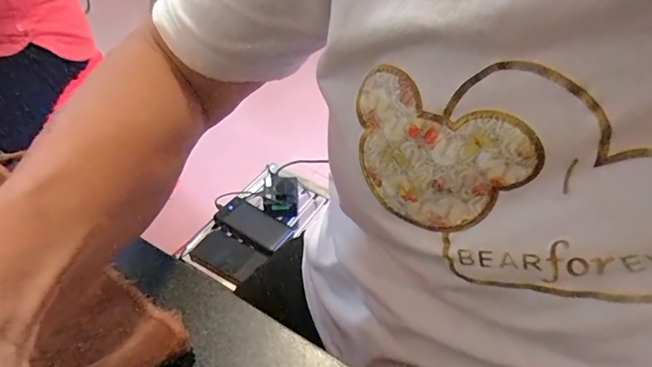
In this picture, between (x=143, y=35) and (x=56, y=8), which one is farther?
(x=56, y=8)

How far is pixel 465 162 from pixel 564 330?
0.334 ft

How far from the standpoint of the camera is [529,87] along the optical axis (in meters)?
0.191

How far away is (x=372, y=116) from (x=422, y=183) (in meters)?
0.045

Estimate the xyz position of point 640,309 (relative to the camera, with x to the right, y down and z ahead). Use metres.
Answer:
(0.140, 0.056, 0.188)

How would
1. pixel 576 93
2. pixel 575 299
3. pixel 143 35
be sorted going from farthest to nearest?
pixel 143 35
pixel 575 299
pixel 576 93

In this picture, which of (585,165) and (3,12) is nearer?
(585,165)

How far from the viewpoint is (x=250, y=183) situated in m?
0.960

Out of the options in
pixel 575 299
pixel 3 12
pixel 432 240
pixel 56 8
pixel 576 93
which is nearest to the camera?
pixel 576 93

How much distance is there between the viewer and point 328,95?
10.13 inches

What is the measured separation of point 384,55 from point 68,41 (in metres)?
0.920

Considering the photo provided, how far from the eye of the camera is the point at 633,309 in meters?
0.190

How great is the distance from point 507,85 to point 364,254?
0.174 m

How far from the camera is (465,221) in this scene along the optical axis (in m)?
0.226

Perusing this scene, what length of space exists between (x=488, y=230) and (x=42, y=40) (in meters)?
0.948

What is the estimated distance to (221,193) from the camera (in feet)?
3.032

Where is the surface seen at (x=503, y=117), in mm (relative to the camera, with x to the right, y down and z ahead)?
(82, -31, 196)

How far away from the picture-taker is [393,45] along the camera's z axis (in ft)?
0.703

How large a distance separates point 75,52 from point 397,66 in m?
0.936

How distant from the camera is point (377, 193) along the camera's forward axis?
0.246 meters

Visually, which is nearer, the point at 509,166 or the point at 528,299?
the point at 509,166

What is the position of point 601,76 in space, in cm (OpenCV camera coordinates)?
(11.5, -4.5, 17.6)

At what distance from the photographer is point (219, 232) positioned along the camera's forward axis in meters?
0.837
